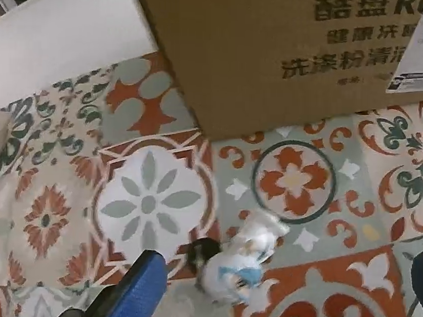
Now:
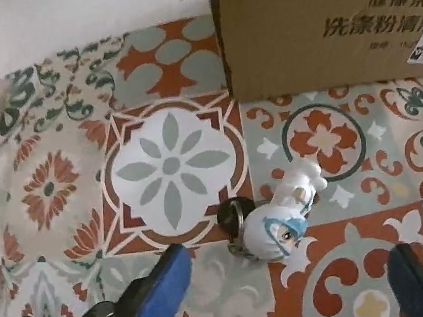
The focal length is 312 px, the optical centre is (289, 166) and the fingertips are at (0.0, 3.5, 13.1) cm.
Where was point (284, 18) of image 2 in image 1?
[236, 64]
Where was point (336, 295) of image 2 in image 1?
out of view
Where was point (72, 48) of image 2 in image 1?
[66, 79]
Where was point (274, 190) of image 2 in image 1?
[234, 236]
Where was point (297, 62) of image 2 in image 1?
[262, 103]
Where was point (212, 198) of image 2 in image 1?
[183, 238]
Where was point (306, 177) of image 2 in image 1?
[262, 227]
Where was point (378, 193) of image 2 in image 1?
[345, 236]
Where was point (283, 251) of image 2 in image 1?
[238, 297]
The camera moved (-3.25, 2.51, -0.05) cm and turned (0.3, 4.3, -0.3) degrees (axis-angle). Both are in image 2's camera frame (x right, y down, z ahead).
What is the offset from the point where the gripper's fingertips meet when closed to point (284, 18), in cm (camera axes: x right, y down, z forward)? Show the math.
Match in image 1: (236, 64)
Lens distortion: noticeable, but triangulation still works here
With the camera's turn undone = (236, 64) rotated by (-0.3, -4.3, 0.3) degrees = (212, 64)
Shift in x = 212 - 284 = -72 px
Pixels from centre = 212 - 289 = -77 px
Depth = (focal length * move right - pixels from centre * move ahead) / shift = (312 * (-3.25) - (-77) * (-0.05)) / (-72) = (-1014 - 3.85) / (-72) = -1017.85 / (-72) = 14.1 cm
Right of the camera ~ -0.2 cm
Down from the camera ~ -7.3 cm
Offset = (right, down, depth) - fingertips = (-0.2, -7.3, 14.1) - (0.0, 3.5, 13.1) = (-0.2, -10.8, 1.0) cm
Between the fingers? no
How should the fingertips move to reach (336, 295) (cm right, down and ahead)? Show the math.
Match in image 1: out of view, so can't triangulate
Depth by eye ~ 14.7 cm
Right of the camera ~ 2.4 cm
Down from the camera ~ 6.5 cm
Offset = (right, down, depth) - fingertips = (2.4, 6.5, 14.7) - (0.0, 3.5, 13.1) = (2.4, 3.0, 1.6) cm
Between the fingers? no
